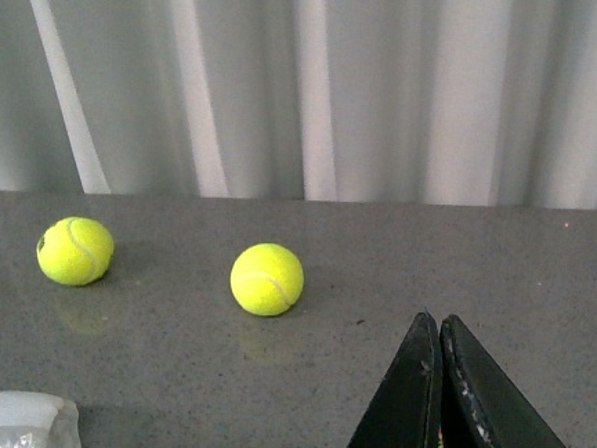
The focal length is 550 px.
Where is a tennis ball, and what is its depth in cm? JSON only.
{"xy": [267, 271], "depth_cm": 49.6}
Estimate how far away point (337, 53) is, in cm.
61.1
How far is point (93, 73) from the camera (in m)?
0.64
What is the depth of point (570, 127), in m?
0.69
